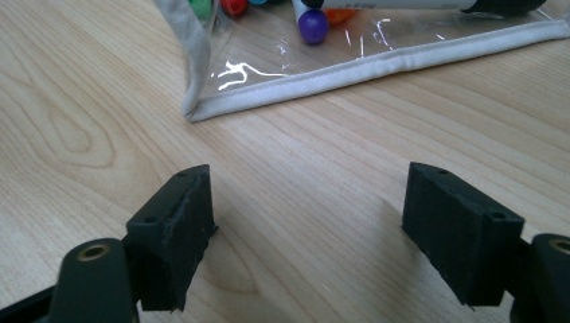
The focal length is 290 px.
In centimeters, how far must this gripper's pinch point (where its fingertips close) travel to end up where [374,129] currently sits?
3.9

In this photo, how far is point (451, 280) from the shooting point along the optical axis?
68 mm

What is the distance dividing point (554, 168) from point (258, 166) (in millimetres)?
118

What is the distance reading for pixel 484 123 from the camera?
5.02 inches

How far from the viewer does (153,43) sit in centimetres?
15.4

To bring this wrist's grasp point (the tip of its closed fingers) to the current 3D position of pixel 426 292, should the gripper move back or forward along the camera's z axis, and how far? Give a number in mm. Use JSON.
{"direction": "back", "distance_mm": 19}

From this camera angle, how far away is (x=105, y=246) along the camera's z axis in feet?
0.194

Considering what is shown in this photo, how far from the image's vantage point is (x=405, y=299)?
0.304ft

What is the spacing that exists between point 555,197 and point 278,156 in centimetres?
10.7

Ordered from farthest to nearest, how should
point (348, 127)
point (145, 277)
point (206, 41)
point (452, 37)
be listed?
point (452, 37) → point (348, 127) → point (206, 41) → point (145, 277)

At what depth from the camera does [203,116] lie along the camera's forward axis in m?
0.127

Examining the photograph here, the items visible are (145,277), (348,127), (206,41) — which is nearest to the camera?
(145,277)

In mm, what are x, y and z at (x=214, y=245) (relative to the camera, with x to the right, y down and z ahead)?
(-24, 29, 101)

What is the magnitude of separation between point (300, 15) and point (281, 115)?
0.183 feet

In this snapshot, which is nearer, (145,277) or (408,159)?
(145,277)

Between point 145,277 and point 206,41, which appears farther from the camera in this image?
point 206,41

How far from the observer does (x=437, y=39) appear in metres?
0.156

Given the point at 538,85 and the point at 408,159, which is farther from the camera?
the point at 538,85

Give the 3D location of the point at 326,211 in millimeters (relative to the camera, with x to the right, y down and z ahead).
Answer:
(15, 18, 107)

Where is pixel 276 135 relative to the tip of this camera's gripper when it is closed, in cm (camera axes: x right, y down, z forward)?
(-1.2, -1.8, 1.2)

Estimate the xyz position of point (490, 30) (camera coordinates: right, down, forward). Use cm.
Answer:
(11.3, -7.2, 15.9)

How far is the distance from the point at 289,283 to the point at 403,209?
0.151 feet

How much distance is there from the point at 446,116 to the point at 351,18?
0.078 meters

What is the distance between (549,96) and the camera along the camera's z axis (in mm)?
135

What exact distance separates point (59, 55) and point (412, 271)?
0.190 metres

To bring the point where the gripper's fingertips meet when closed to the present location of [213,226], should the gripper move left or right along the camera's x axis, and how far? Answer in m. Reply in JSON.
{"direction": "left", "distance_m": 0.034}

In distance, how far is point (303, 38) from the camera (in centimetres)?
14.9
